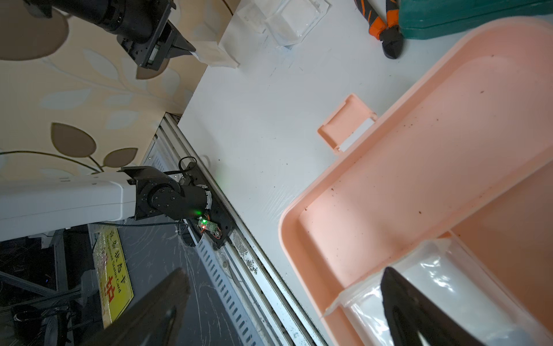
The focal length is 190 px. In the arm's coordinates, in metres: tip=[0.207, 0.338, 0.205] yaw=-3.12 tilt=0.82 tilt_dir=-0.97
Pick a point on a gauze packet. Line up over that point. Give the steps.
Gauze packet: at (448, 287)
Where the gripper would land: (334, 249)
Error right in the image ≈ 0.077 m
Error up in the image ≈ -0.016 m
Image right, in the arm's axes = (cos(yaw), sin(yaw)) = (cos(-3.12), sin(-3.12)) = (-1.000, -0.022)
Image up, in the arm's axes = (-sin(yaw), cos(yaw)) = (0.022, -1.000)
Move = error right × image right + error up × image up = 0.077 × (-1.000, -0.022) + (-0.016) × (0.022, -1.000) = (-0.077, 0.014) m
New position = tip + move = (0.207, 0.338) + (-0.077, 0.014) = (0.130, 0.352) m
Length of the move = √((-0.077)² + 0.014²) = 0.078 m
Already lined up (within 0.02 m)? 0.078 ≥ 0.02, so no
